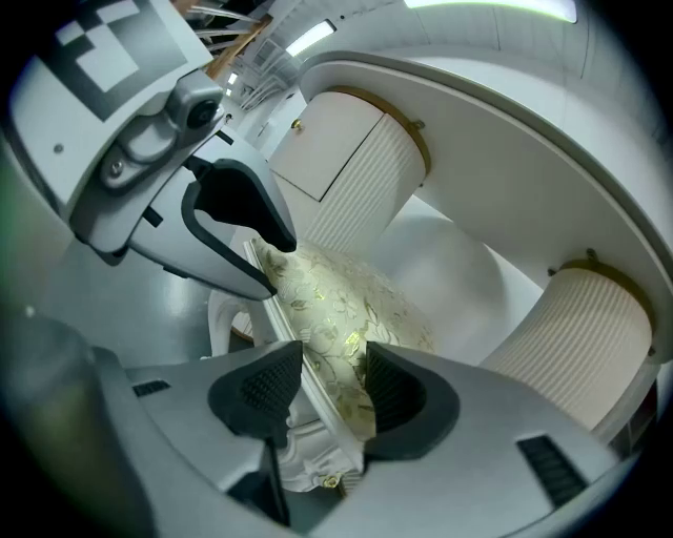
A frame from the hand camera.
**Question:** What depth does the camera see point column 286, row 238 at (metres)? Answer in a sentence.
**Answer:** Point column 286, row 238 appears at a camera distance of 0.144 metres.

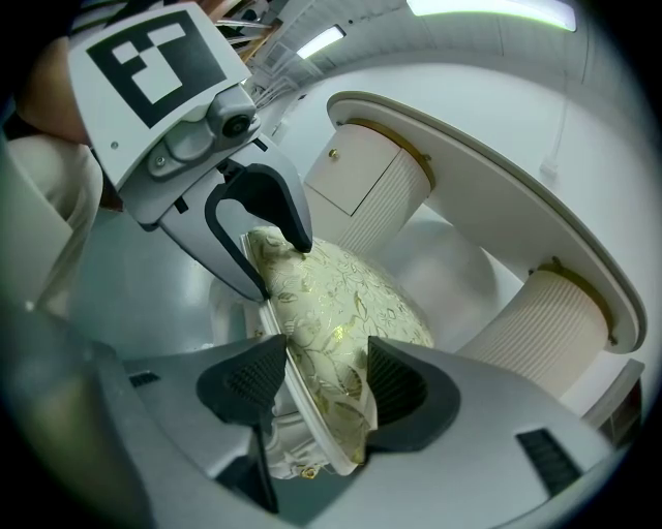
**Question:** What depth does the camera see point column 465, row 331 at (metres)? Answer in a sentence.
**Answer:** Point column 465, row 331 appears at a camera distance of 0.527 metres.

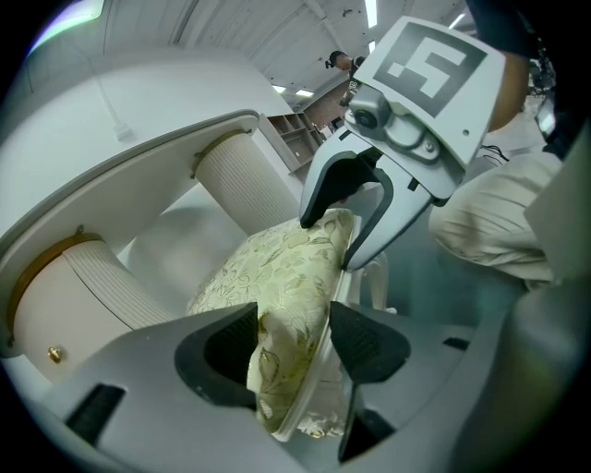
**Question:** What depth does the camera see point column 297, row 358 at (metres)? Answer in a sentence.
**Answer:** Point column 297, row 358 appears at a camera distance of 0.079 metres.

